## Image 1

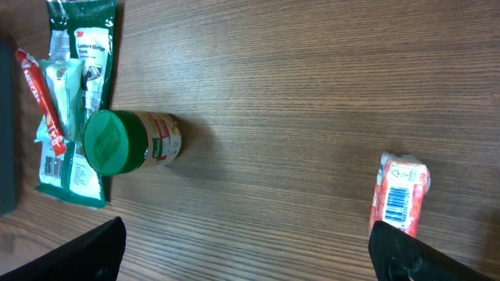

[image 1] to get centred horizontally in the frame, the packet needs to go right.
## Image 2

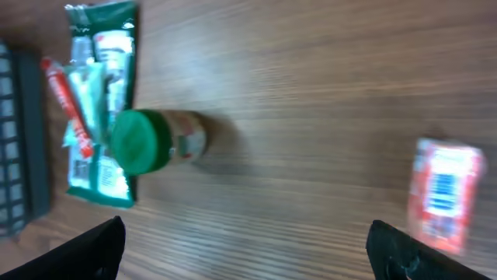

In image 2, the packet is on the right.
